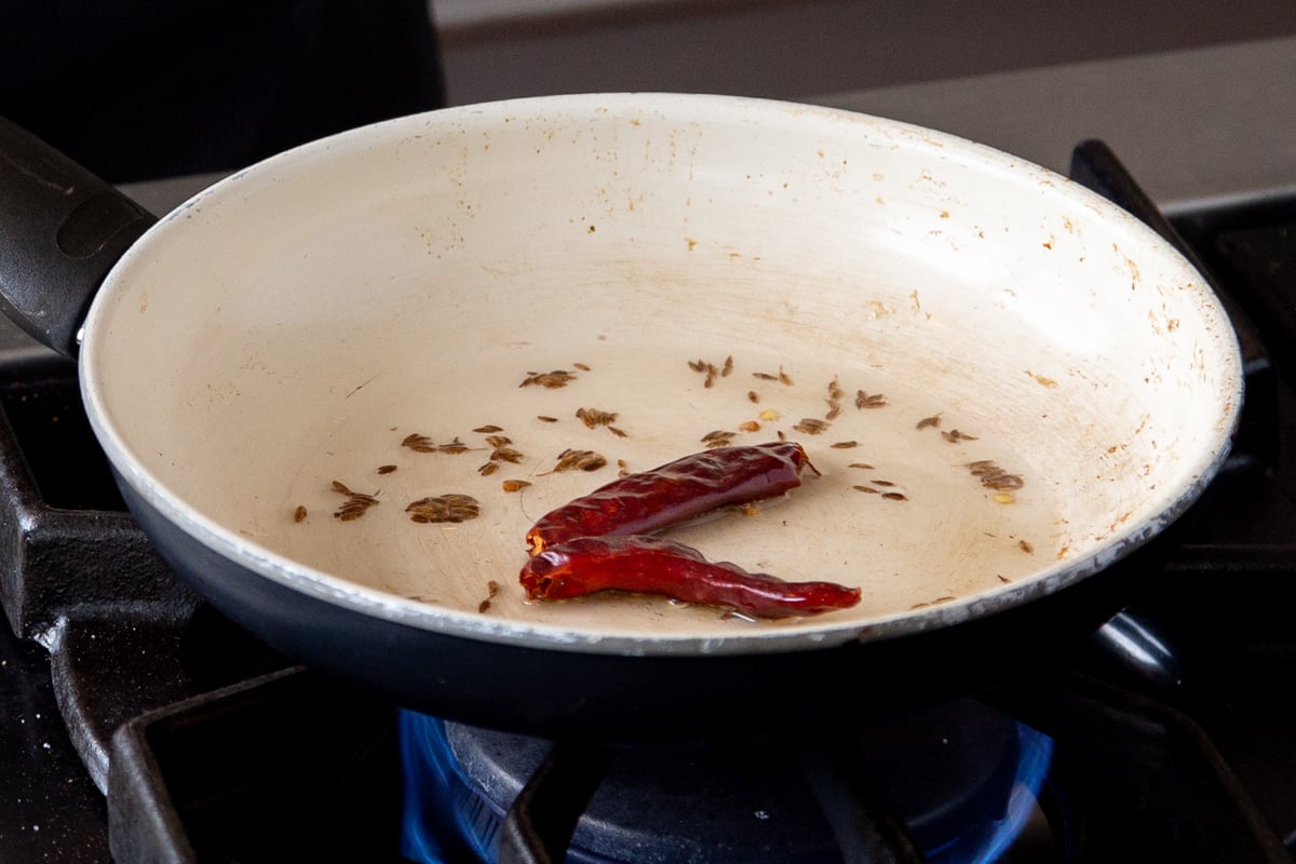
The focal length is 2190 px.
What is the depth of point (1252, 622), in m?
0.37
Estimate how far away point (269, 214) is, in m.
0.41
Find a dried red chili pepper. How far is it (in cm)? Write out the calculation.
Location: (673, 577)
Endpoints: (527, 558), (856, 599)
Size in the image = √((856 - 527)² + (599 - 558)²) = 332 px
Actual size ≈ 5.4 cm
Depth = focal length × actual size / size in the image = 2190 × 5.4 / 332 = 35.6 cm
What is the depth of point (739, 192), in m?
0.45
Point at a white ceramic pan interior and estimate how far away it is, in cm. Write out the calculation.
Location: (626, 320)
Endpoints: (90, 351), (1232, 375)
Size in the image = √((1232 - 90)² + (375 - 351)²) = 1142 px
Actual size ≈ 21.9 cm
Depth = focal length × actual size / size in the image = 2190 × 21.9 / 1142 = 42.0 cm
